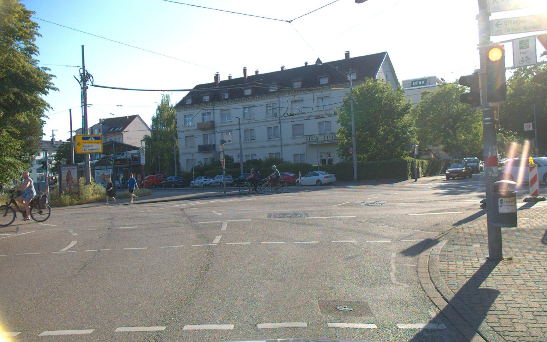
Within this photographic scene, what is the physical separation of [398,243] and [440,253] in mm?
1080

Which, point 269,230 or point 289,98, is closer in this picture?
point 269,230

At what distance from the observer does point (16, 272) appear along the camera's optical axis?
24.7 feet

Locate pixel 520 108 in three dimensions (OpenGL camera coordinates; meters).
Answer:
(22.65, 5.35, -43.04)

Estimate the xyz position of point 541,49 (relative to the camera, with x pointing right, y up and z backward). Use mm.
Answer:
(3972, 1706, -6932)

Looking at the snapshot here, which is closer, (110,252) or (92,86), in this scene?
(110,252)

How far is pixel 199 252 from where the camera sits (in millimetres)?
8487

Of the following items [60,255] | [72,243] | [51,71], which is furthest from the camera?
[51,71]

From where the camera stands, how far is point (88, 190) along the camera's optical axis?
31.7 m

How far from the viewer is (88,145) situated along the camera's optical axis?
32.3m

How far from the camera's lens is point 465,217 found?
481 inches

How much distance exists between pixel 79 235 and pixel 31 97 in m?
23.4

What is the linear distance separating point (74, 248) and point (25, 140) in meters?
32.5

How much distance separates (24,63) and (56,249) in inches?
1018

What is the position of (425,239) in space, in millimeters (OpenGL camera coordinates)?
(2972, -1373, -9248)

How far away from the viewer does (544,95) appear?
48308mm

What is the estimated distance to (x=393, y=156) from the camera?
168 feet

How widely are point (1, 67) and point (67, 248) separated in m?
26.5

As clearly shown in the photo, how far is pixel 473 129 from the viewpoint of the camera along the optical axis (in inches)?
2960

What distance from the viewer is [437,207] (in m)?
15.0

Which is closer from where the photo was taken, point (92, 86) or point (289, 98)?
point (92, 86)

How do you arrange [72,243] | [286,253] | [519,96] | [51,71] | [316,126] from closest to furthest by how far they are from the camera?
[286,253] → [72,243] → [51,71] → [519,96] → [316,126]

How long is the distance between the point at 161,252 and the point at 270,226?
366cm
